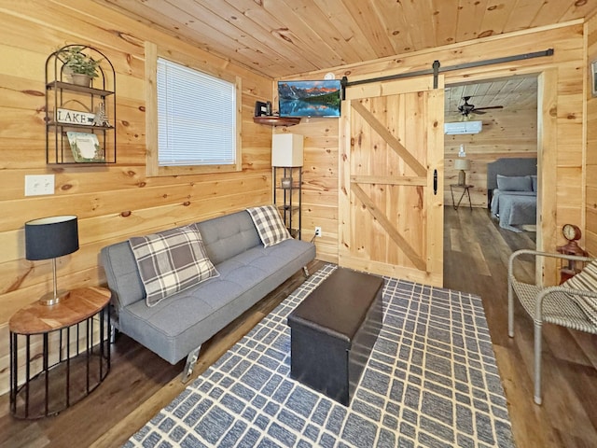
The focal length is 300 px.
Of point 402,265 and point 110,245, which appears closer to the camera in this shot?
point 110,245

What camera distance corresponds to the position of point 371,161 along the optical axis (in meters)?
3.41

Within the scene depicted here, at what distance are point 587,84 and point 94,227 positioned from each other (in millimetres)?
4040

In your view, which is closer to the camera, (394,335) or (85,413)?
(85,413)

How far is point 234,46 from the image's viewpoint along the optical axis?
2.86m

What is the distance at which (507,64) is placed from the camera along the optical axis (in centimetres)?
272

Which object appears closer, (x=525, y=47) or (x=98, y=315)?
(x=98, y=315)

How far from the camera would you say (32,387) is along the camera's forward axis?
1.75 m

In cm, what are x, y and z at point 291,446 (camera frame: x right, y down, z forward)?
(-3, 103, 138)

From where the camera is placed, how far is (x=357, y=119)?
11.2 ft

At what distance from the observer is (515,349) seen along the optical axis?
209 centimetres

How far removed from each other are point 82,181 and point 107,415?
4.82 feet

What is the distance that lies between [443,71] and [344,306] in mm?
2595

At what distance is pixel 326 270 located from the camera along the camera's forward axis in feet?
11.8

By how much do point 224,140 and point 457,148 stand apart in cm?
710

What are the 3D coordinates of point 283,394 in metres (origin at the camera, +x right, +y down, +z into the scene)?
(-0.09, 0.97, 1.69)

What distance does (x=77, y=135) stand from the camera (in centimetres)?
194

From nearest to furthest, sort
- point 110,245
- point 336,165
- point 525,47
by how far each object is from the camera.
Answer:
point 110,245 → point 525,47 → point 336,165

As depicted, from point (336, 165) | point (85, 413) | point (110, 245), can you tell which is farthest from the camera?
point (336, 165)

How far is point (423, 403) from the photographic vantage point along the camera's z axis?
1612 mm

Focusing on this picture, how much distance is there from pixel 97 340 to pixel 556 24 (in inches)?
177

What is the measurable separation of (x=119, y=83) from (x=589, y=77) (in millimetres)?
3701

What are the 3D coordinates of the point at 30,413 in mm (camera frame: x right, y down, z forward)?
(-1412, 995, 1564)
